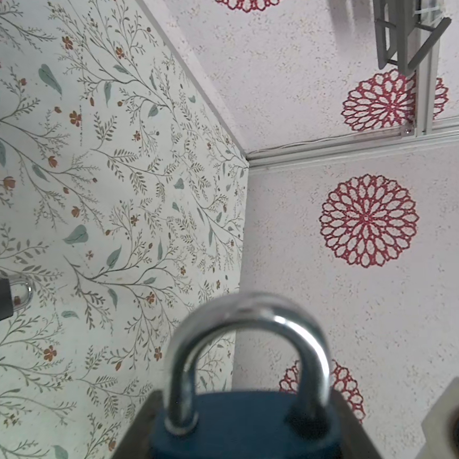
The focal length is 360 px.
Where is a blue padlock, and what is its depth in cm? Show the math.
Pixel: (283, 431)
Edges: (165, 410), (333, 410)
Size in pixels = 333 - 165 = 168 px
Actual size: about 3.6 cm
Distance from the camera = focal length * actual size / size in pixels = 360 * 3.6 / 168 = 7.7 cm
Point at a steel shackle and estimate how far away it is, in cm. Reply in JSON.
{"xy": [226, 316], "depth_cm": 6.4}
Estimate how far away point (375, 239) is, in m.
0.762
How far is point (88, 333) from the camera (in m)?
0.402
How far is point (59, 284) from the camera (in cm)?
37.4
